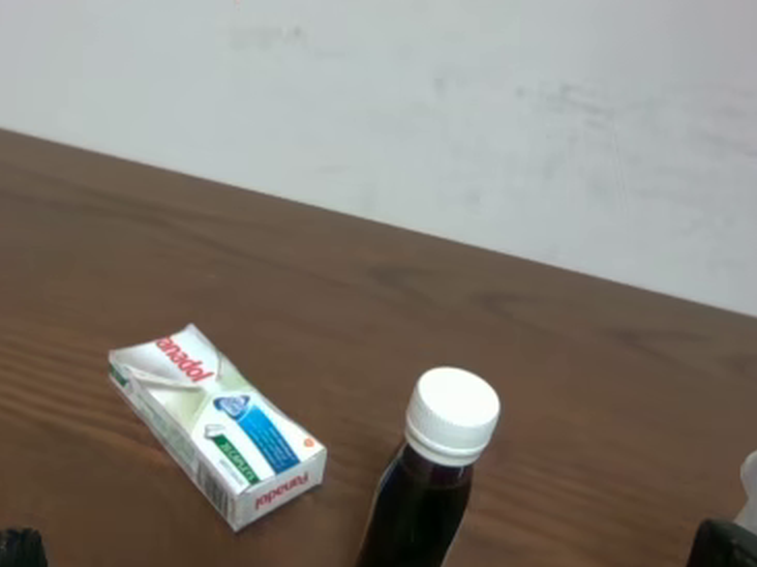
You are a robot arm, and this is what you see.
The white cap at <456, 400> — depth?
~8.8 inches
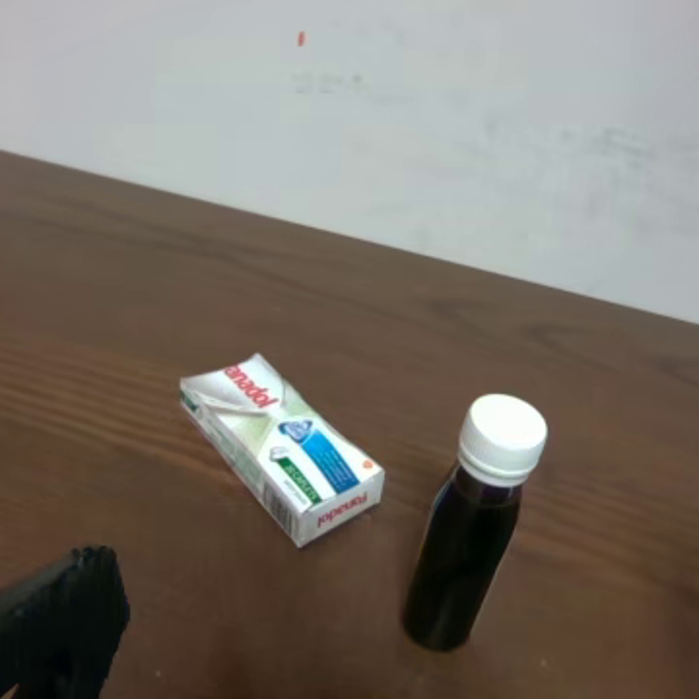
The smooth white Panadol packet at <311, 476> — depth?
~11.6 inches
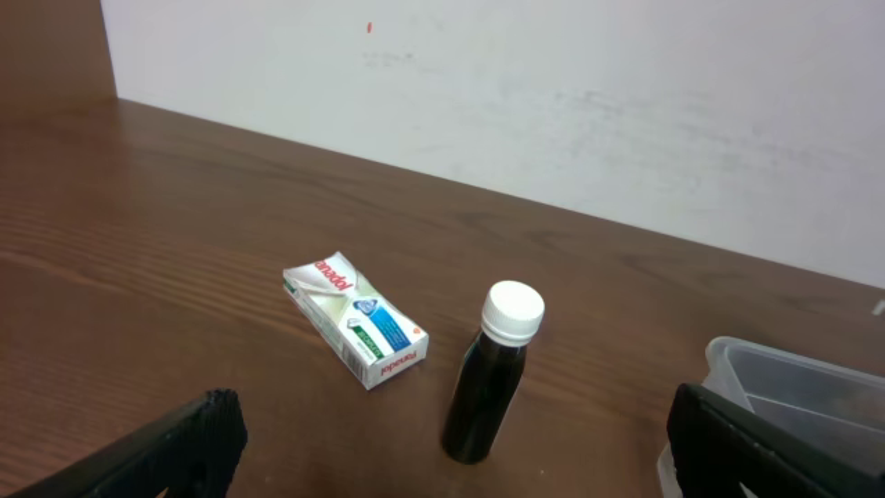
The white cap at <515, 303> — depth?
~8.8 inches
